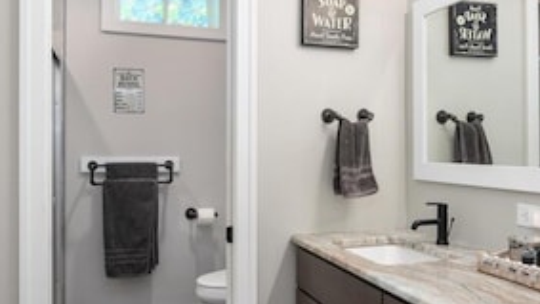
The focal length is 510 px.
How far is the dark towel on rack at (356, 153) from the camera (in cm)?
215.2
